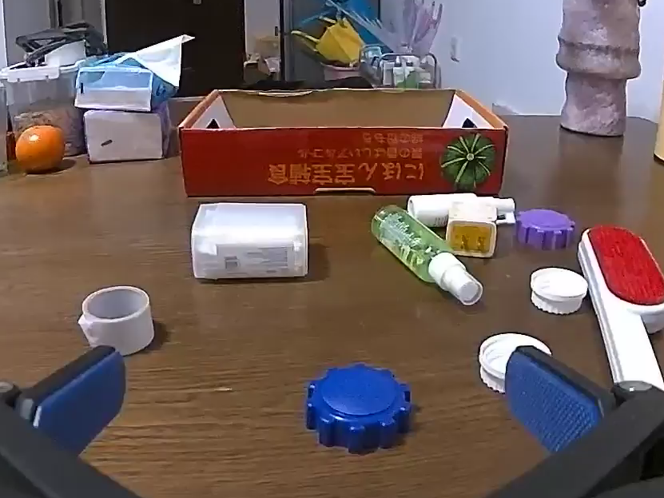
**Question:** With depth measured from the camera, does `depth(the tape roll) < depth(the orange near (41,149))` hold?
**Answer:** yes

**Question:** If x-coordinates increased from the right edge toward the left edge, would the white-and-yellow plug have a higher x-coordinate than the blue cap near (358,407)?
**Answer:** no

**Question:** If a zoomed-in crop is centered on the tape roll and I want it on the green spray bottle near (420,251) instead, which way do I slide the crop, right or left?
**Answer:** right

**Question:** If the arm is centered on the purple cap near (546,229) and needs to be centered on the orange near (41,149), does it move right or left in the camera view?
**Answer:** left

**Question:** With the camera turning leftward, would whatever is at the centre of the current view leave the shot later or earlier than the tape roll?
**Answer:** earlier

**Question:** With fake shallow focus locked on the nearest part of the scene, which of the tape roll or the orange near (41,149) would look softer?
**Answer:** the orange

